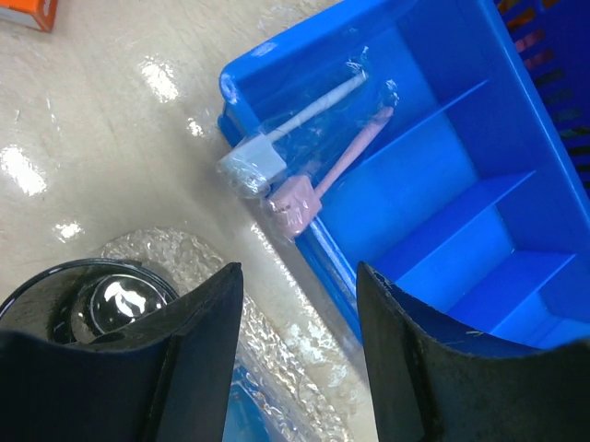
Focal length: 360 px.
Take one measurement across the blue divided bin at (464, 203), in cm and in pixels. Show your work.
Actual span: about 20.7 cm
Opposite edges: (301, 249), (553, 125)
Span in pixels = sqrt((553 - 301)^2 + (249 - 125)^2) = 281 px
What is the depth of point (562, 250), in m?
0.31
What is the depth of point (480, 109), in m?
0.29
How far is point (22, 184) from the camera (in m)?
0.24
